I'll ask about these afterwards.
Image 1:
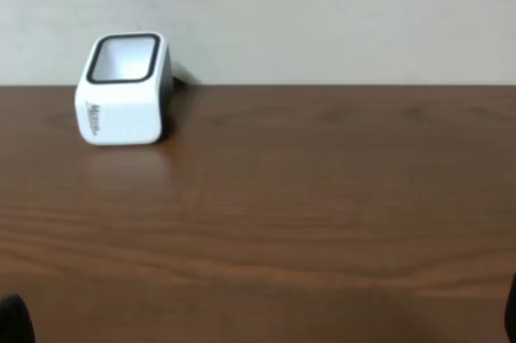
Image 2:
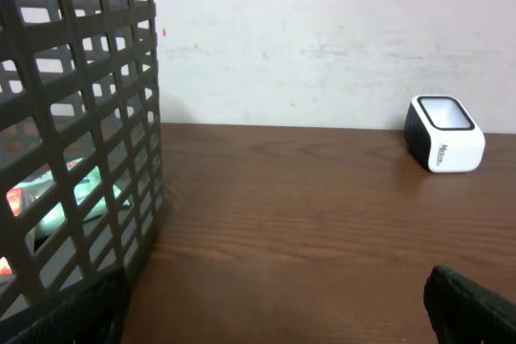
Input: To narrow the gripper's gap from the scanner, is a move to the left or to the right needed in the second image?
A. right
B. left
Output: A. right
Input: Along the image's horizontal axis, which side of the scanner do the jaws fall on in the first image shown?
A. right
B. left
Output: A. right
